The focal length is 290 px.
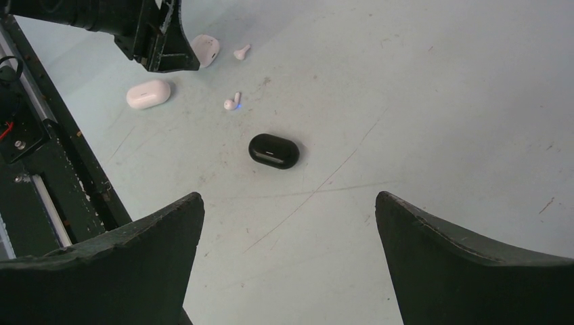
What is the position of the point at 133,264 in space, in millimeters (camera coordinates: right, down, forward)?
(-45, 29, 84)

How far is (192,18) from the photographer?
0.497 meters

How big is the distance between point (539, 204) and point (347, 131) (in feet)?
0.747

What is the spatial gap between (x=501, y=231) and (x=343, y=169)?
0.185m

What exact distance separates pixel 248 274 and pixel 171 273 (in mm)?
249

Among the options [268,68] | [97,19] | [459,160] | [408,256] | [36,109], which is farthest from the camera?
[36,109]

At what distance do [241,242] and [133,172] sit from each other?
0.192 metres

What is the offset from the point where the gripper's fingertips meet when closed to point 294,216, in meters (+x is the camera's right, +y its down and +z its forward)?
(0.007, 0.047, 0.207)

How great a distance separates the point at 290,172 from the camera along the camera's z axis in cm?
37.6

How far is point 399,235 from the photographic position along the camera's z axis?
11.6cm

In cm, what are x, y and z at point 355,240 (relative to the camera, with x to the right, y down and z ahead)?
(7.7, 8.9, 33.7)

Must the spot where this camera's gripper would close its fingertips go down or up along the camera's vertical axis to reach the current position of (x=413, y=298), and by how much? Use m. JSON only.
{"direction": "down", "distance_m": 0.030}

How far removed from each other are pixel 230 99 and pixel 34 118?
32.8 centimetres

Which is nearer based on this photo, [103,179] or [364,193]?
[364,193]

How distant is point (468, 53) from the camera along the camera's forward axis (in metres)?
0.394

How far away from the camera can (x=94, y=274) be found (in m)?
0.067

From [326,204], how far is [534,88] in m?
0.301

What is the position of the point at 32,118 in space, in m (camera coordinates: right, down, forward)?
(-0.414, -0.072, 0.465)

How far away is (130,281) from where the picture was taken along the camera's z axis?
8.2 centimetres

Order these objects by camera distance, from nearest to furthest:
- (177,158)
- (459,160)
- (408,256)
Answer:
1. (408,256)
2. (459,160)
3. (177,158)

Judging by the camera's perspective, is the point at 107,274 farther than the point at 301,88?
No

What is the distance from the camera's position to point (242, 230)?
0.361 metres

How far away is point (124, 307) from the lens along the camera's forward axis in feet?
0.260

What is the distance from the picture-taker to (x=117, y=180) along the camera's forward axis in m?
0.413

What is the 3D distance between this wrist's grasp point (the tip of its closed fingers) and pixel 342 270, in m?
0.215

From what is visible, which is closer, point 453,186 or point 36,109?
point 453,186

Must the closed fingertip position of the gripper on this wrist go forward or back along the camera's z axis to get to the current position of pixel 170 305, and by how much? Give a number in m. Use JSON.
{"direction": "back", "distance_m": 0.040}
